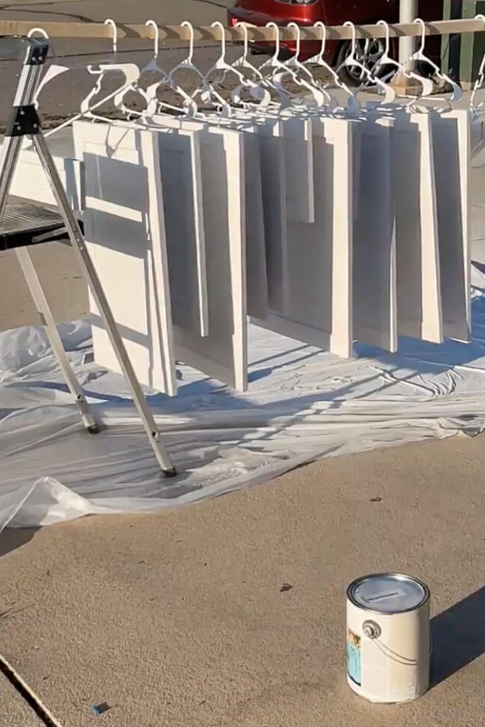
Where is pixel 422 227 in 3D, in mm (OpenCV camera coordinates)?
(621, -469, 4222)

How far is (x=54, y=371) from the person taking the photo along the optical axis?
504 cm

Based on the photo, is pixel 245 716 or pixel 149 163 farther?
pixel 149 163

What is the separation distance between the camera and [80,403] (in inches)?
172

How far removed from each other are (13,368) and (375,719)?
262 centimetres

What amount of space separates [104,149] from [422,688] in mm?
1921

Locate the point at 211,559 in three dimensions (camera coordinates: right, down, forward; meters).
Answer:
(-0.09, 0.57, 3.62)

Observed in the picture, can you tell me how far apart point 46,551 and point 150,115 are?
4.64ft

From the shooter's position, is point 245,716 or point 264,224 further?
point 264,224

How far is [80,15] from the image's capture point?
65.4 feet

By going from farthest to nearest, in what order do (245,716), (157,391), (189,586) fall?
(157,391) → (189,586) → (245,716)

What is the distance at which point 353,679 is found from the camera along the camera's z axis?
9.72 ft

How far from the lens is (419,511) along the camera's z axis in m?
3.87

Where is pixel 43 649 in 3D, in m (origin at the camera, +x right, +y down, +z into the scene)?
(-0.51, 0.73, 3.22)

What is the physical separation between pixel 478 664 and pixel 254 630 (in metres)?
0.59

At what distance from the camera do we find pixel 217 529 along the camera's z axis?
12.5 ft

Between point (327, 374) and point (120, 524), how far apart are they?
1421mm

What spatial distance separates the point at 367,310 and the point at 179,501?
100 centimetres

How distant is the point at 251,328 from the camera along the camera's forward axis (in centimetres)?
554

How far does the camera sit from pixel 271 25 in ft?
15.6

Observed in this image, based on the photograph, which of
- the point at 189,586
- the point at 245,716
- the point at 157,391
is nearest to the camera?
the point at 245,716

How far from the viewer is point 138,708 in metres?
2.96
